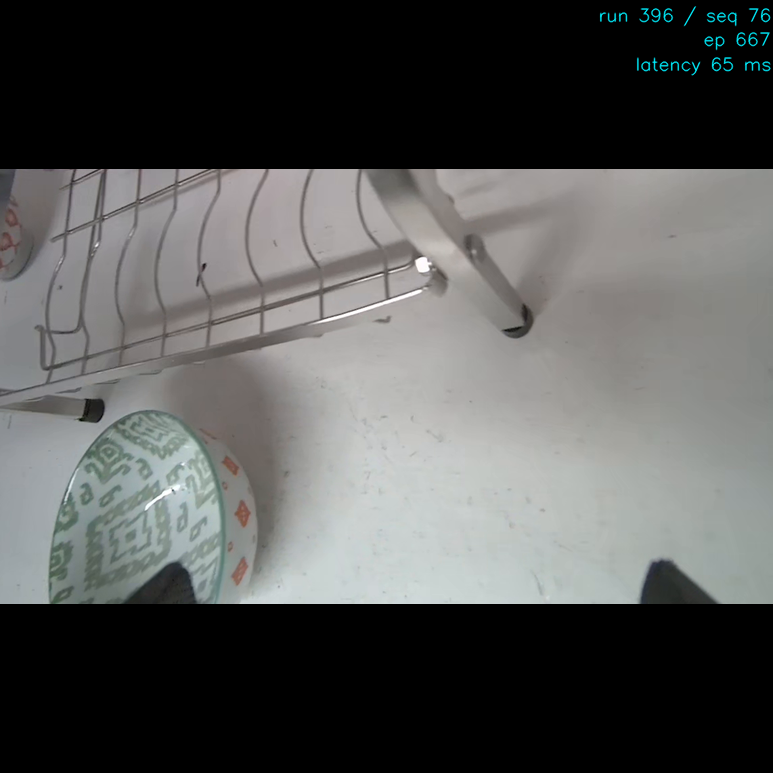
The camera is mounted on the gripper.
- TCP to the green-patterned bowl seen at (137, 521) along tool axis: 12.5 centimeters
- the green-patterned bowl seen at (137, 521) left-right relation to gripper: Left
